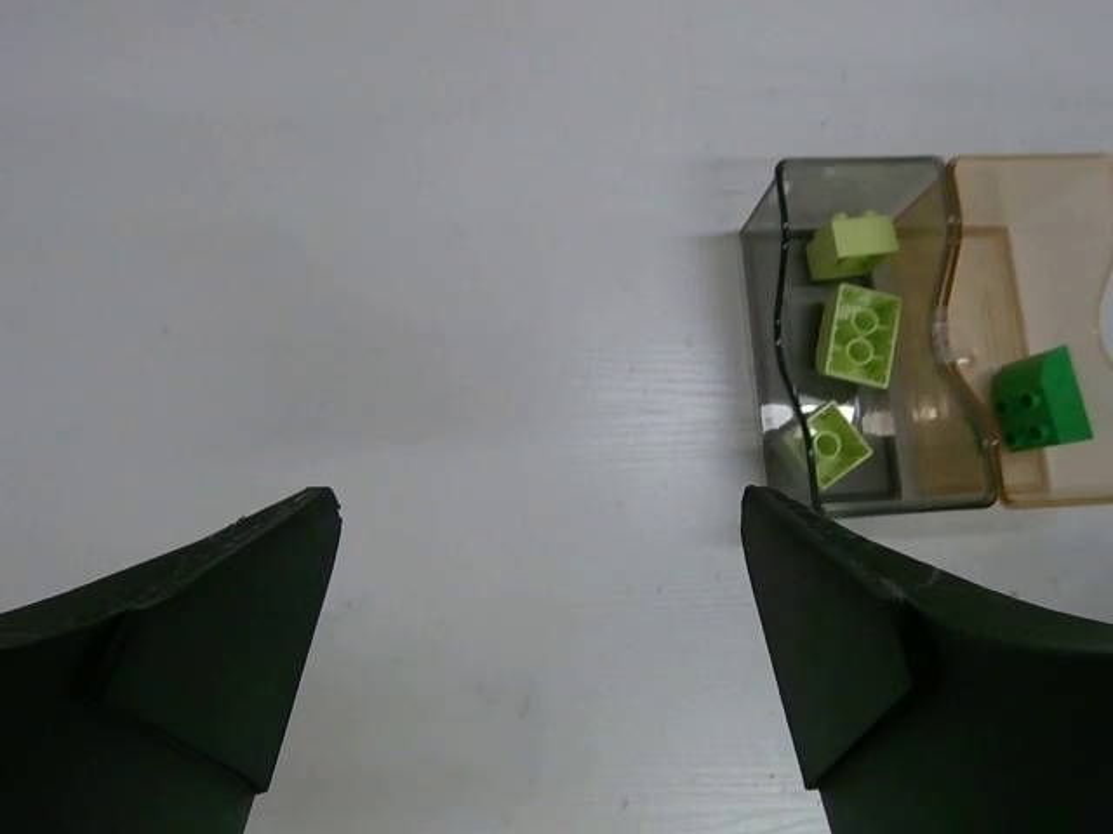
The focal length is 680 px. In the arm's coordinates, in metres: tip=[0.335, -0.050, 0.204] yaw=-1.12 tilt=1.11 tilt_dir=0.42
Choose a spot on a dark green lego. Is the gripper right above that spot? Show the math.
Dark green lego: pixel (1037, 395)
Going straight down, the gripper lands at: (527, 541)
Gap right in the image ≈ 0.245 m
Gap up in the image ≈ 0.067 m
Image right, in the arm's axes = (cos(yaw), sin(yaw)) = (cos(-1.12), sin(-1.12)) = (0.436, -0.900)
Image up, in the arm's axes = (-sin(yaw), cos(yaw)) = (0.900, 0.436)
Move = gap right · image right + gap up · image up = 0.245 · (0.436, -0.900) + 0.067 · (0.900, 0.436) = (0.167, -0.191) m
New position = tip + move = (0.335, -0.050) + (0.167, -0.191) = (0.502, -0.241) m
Length of the move = √(0.167² + (-0.191)²) = 0.254 m
Lined up (within 0.02 m)? 0.254 ≥ 0.02, so no
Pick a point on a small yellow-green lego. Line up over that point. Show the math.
Small yellow-green lego: pixel (847, 247)
Going straight down, the gripper lands at: (527, 541)
Gap right in the image ≈ 0.154 m
Gap up in the image ≈ 0.139 m
Image right, in the arm's axes = (cos(yaw), sin(yaw)) = (cos(-1.12), sin(-1.12)) = (0.436, -0.900)
Image up, in the arm's axes = (-sin(yaw), cos(yaw)) = (0.900, 0.436)
Move = gap right · image right + gap up · image up = 0.154 · (0.436, -0.900) + 0.139 · (0.900, 0.436) = (0.192, -0.078) m
New position = tip + move = (0.335, -0.050) + (0.192, -0.078) = (0.527, -0.128) m
Length of the move = √(0.192² + (-0.078)²) = 0.207 m
Lined up already (within 0.02 m)? 0.207 ≥ 0.02, so no
